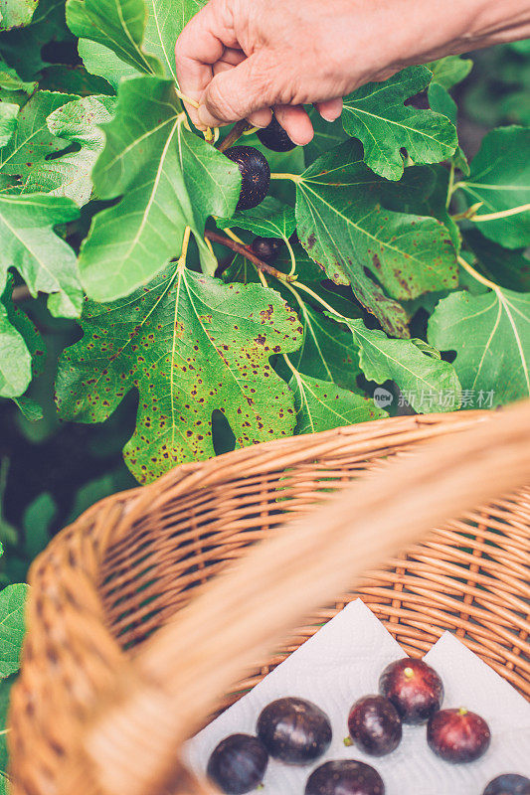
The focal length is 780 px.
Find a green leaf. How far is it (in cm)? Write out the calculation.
Location: (182, 367)
Edges: (57, 387), (299, 343)
Size in the image = √((299 − 57)² + (387 − 343)²) = 246 px
Physical size ≈ 16.5 cm
Distance = focal length × physical size ÷ size in the image = 780 × 16.5 ÷ 246 = 52.3 cm
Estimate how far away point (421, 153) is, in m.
0.511
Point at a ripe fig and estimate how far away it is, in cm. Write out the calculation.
Location: (294, 730)
Edges: (259, 717), (330, 742)
Size in the image = √((330 − 259)² + (742 − 717)²) = 75 px
Physical size ≈ 4.4 cm
Distance = focal length × physical size ÷ size in the image = 780 × 4.4 ÷ 75 = 45.8 cm
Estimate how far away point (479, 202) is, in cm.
62.4
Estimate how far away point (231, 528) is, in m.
0.466
